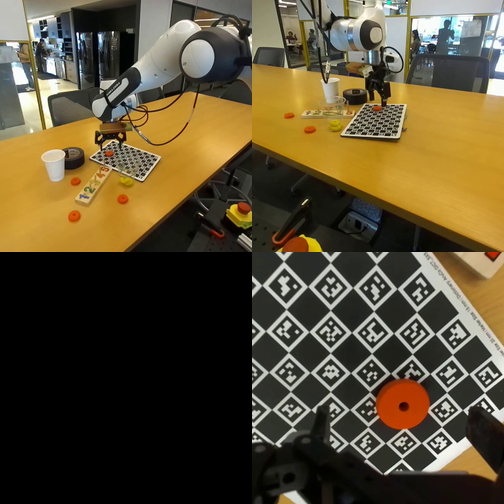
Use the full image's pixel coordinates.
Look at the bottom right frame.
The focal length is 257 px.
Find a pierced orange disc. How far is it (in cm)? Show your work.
Position in the image: (396, 396)
Edge pixels: (376, 406), (429, 401)
Size in the image = √((429 − 376)² + (406 − 401)²) = 53 px
Real size ≈ 3.7 cm
Distance from the camera = focal length × real size / size in the image = 257 × 3.7 / 53 = 17.9 cm
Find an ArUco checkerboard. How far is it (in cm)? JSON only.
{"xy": [350, 384], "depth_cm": 18.3}
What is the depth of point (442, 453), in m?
0.204
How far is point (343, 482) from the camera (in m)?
0.084
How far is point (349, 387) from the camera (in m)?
0.183
